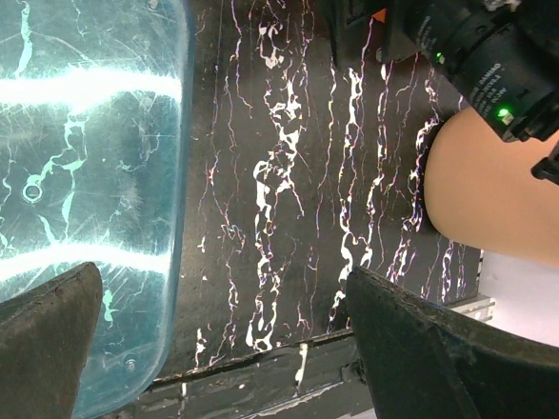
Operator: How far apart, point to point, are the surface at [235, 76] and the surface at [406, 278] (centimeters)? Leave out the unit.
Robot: 41.3
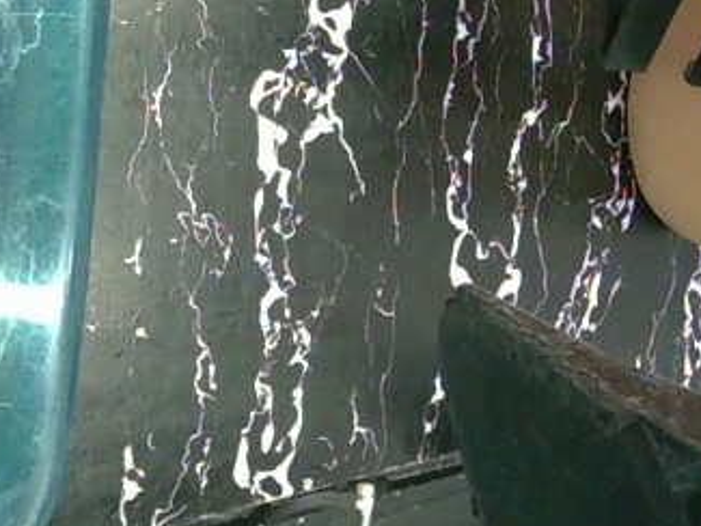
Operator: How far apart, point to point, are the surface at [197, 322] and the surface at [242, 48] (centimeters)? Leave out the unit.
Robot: 12.7
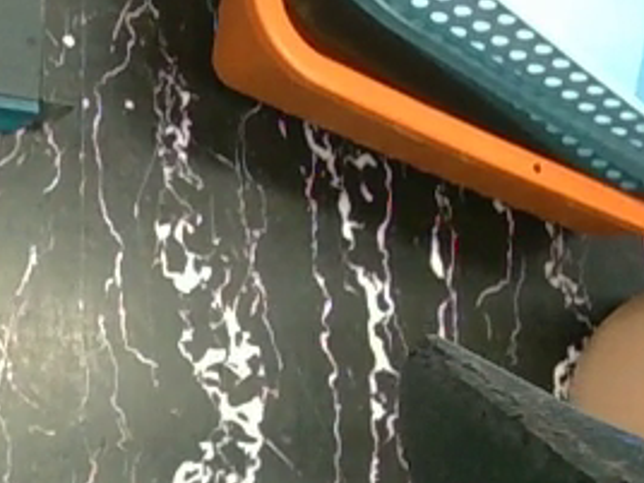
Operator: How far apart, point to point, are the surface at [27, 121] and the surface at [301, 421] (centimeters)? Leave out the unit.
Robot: 23.1
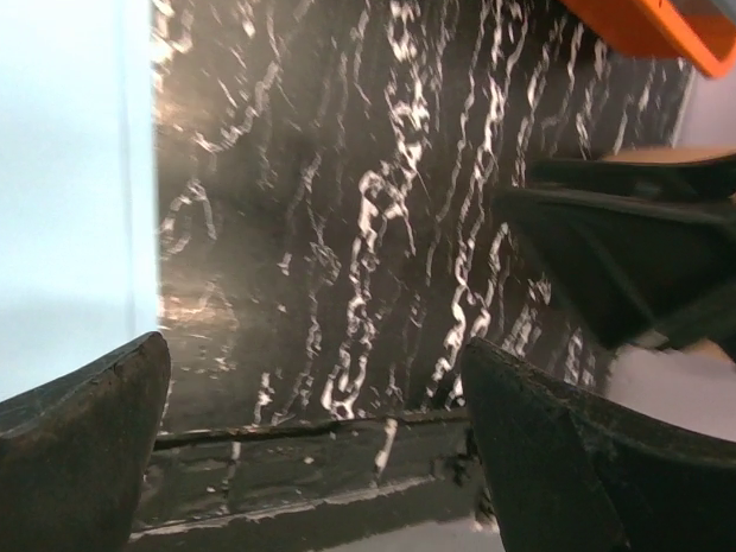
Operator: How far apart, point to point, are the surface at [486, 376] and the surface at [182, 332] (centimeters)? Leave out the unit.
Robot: 26.7
